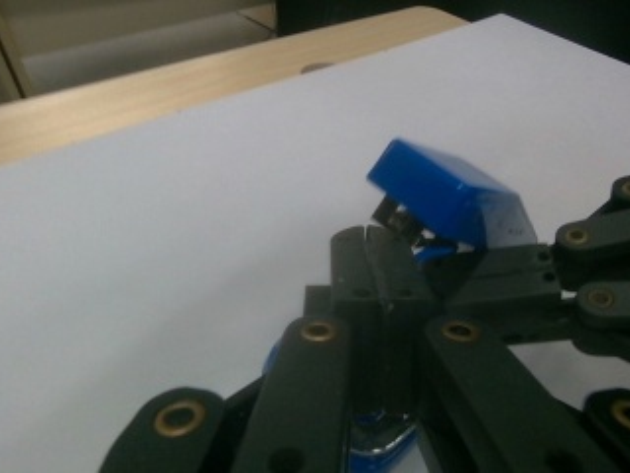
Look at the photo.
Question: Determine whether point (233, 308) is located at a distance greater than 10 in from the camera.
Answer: No.

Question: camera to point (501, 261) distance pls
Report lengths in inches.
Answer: About 4.1 in.

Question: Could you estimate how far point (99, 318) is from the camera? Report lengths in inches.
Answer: About 6.7 in.

